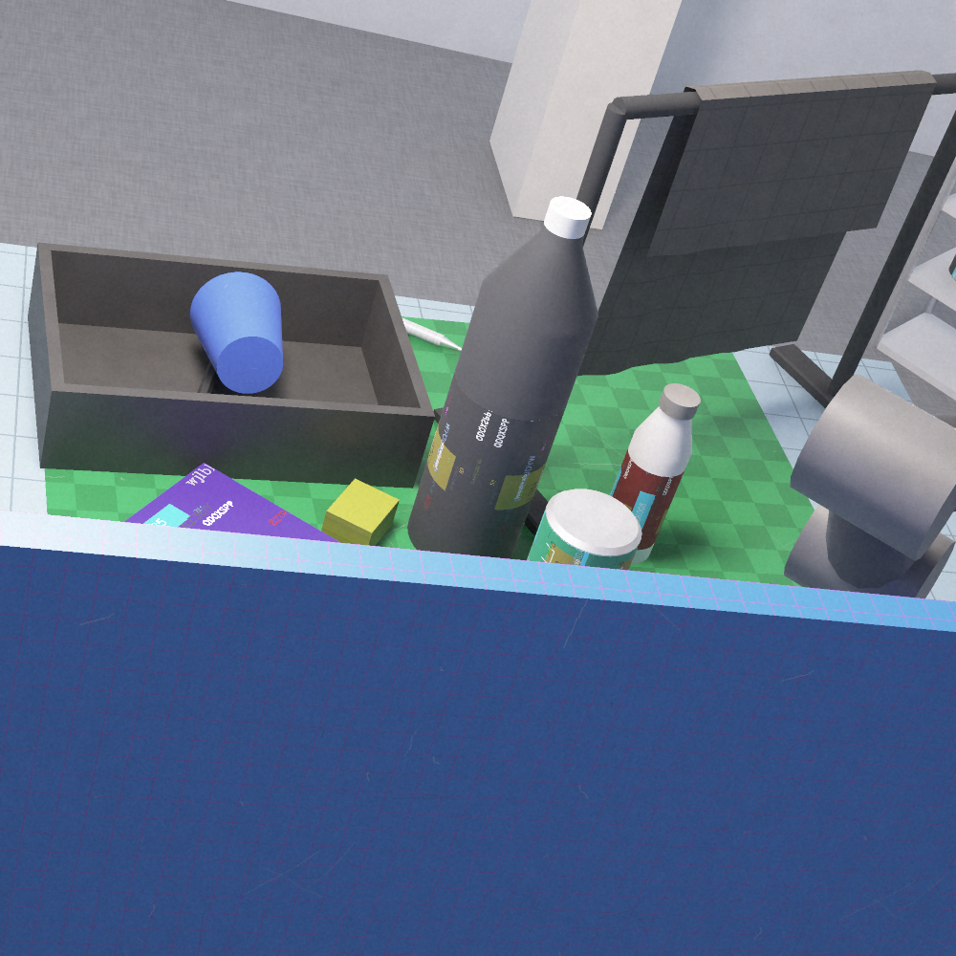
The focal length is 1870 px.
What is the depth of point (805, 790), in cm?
86.3
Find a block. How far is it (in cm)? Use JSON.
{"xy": [360, 514], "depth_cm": 144.5}
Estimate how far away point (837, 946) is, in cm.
94.9
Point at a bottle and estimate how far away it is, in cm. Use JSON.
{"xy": [657, 463], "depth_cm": 146.6}
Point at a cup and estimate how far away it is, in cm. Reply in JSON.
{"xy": [240, 330], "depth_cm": 149.5}
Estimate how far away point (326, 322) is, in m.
1.640
